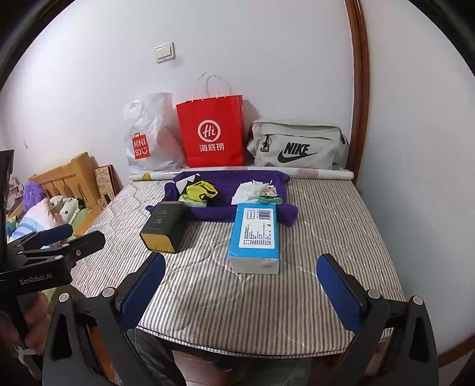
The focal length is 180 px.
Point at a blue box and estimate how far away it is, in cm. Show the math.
Location: (254, 240)
Edges: (231, 237), (278, 239)
Size in the image = √((278 − 231)² + (239 − 237)²) = 47 px
Actual size ≈ 8.9 cm
Distance = focal length × actual size ÷ size in the image = 180 × 8.9 ÷ 47 = 34.1 cm
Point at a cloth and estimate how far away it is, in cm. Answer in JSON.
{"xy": [226, 181], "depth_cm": 61.4}
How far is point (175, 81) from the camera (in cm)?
61.0
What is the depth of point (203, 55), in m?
0.54
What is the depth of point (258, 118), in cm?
69.3
